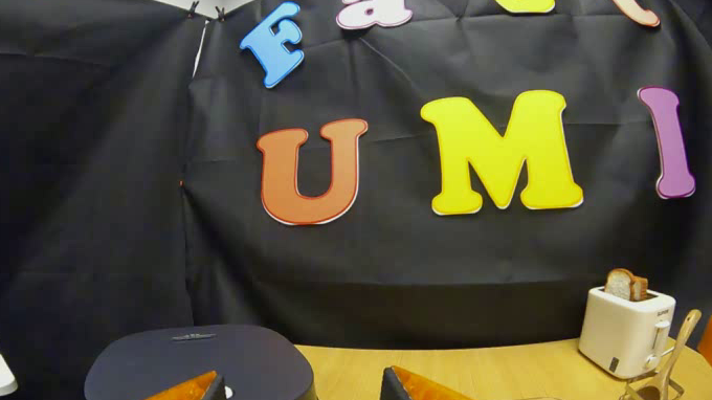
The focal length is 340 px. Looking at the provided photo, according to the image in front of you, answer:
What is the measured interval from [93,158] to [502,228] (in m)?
1.080

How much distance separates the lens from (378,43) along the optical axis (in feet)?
2.598

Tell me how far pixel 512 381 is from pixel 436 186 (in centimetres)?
46.7

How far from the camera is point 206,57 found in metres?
1.029

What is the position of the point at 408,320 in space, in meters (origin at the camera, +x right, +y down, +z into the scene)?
(0.126, 0.302, 0.692)

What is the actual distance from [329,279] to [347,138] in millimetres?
386

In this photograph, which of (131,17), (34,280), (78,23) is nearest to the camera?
(34,280)

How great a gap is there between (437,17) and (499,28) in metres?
0.167

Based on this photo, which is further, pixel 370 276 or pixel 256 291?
pixel 256 291

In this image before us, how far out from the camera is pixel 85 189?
715 millimetres

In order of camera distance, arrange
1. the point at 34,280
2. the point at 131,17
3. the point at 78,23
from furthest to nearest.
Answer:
1. the point at 131,17
2. the point at 78,23
3. the point at 34,280

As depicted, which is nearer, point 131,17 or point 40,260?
point 40,260

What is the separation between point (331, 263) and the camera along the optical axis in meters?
0.753

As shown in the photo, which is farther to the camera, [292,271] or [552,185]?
[292,271]

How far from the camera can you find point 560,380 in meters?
0.417

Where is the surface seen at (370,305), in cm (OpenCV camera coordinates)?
(3.7, 26.9, 71.7)

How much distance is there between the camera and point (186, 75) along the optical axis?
1.004 m

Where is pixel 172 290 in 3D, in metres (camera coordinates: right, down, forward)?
(-0.543, 0.299, 0.841)

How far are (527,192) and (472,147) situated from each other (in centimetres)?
15.5

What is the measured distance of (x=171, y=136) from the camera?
0.937m

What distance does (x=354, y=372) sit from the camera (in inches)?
22.29

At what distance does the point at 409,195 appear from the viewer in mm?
720

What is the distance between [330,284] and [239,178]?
0.419 meters
